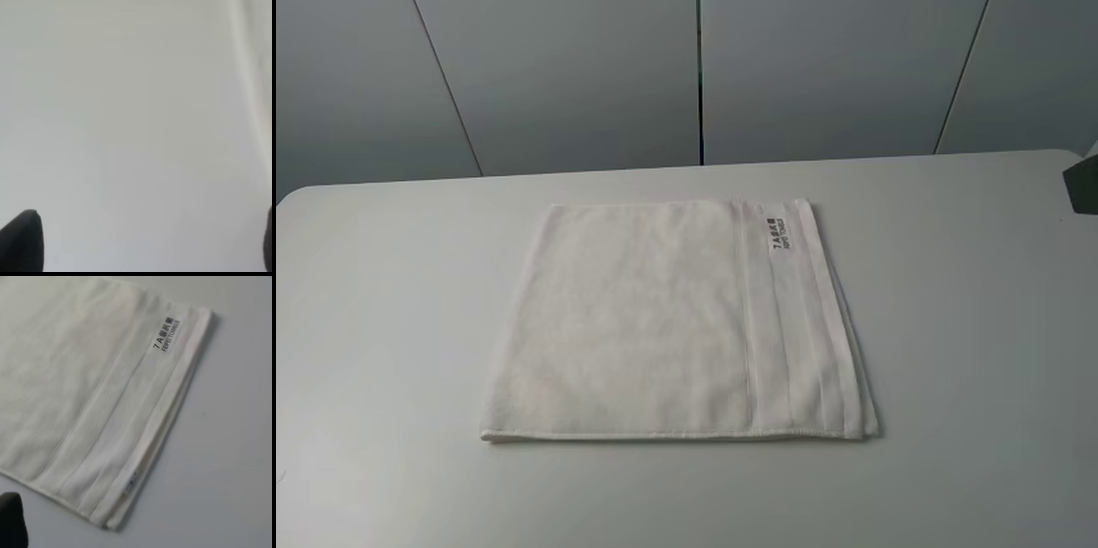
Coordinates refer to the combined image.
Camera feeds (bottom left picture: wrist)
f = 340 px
### How far should the end effector advance along its axis to be level with the towel at pixel (50, 361), in centimeters? Digits only.
37.7

### Is the towel at pixel (50, 361) left or right of the gripper, and by how much, in centimeters? Digits only. Count right as positive.
-13.7

